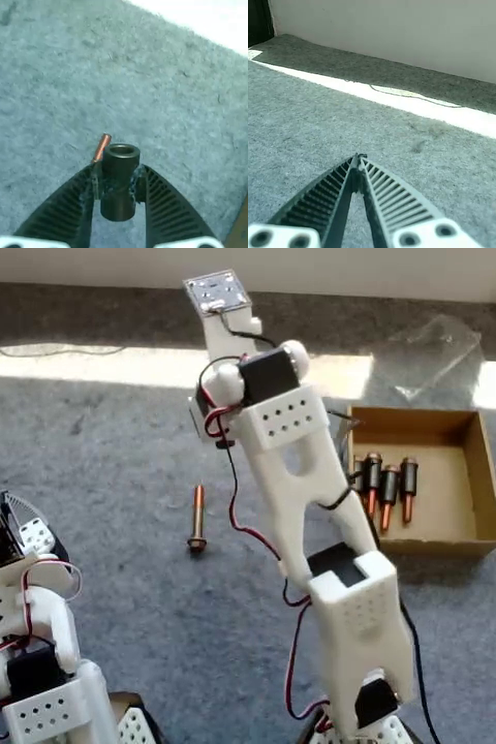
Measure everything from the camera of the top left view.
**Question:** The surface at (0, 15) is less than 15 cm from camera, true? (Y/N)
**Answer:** N

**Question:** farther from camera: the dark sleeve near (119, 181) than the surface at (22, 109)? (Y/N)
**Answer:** N

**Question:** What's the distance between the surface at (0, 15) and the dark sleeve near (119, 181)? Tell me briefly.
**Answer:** Somewhere around 23.5 cm.

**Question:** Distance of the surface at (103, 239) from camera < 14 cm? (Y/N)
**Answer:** N

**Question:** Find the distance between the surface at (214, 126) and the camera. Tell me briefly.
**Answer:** Looks like 23.9 cm.

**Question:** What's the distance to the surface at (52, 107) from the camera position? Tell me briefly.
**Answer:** 25.2 cm.

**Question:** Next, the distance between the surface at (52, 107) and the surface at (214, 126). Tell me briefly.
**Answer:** Somewhere around 16.7 cm.

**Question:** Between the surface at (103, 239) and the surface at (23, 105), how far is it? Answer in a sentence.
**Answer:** It's about 16.3 cm.

